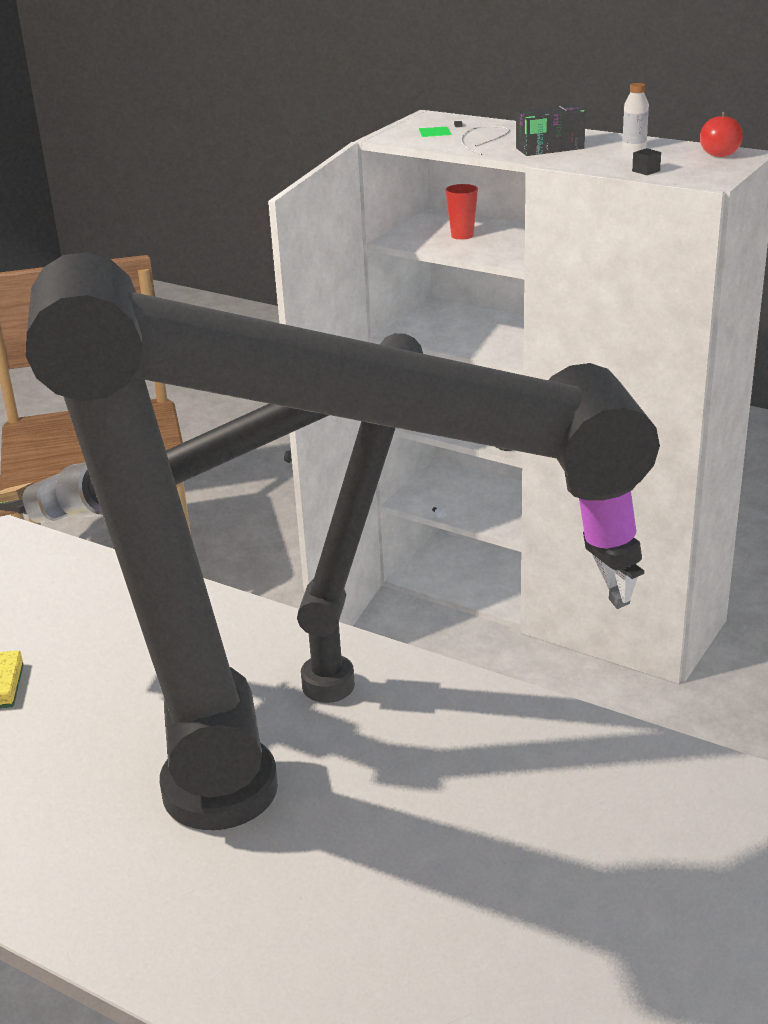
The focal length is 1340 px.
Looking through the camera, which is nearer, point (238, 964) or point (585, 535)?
point (238, 964)

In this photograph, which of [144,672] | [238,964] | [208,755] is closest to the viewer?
[238,964]

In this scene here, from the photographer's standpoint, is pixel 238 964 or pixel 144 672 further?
pixel 144 672

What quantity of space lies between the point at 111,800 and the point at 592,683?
170.9cm

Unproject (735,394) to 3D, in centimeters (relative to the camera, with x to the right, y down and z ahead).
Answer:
(76.2, -25.5, 289.7)

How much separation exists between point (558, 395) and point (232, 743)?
0.544 m

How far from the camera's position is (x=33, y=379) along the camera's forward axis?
472.6cm

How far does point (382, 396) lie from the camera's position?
138.1 centimetres

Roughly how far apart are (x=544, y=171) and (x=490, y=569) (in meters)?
1.192

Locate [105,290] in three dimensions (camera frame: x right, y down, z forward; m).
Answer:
(-0.264, -0.210, 1.269)

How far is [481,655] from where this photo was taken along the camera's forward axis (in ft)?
10.669

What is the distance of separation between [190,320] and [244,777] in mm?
563

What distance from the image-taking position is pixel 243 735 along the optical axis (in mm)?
1539

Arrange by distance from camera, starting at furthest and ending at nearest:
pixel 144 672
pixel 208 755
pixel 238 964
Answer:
pixel 144 672, pixel 208 755, pixel 238 964

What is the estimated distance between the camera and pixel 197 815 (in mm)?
1580

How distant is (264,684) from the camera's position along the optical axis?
5.999ft

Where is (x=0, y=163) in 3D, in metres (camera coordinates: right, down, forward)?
(-1.529, -1.390, 5.332)

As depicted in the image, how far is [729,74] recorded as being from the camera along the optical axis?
12.662 ft

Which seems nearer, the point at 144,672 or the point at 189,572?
the point at 189,572

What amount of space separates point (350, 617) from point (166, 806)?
1745 mm

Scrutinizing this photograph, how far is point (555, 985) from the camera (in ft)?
4.533

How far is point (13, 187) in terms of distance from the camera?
542.0 cm

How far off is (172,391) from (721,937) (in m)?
3.459
